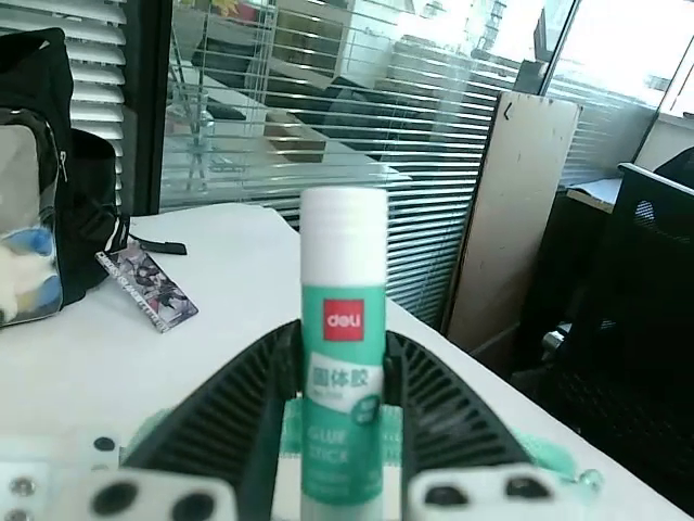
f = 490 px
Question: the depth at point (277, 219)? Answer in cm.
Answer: approx. 76.6 cm

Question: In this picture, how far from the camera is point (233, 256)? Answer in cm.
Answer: approx. 63.0 cm

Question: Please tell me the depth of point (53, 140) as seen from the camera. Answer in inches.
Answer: approx. 15.4 in

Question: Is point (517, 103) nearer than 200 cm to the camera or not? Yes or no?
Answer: yes

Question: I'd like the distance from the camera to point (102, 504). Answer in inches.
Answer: approx. 2.8 in

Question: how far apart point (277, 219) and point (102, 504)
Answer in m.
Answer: approx. 0.707 m

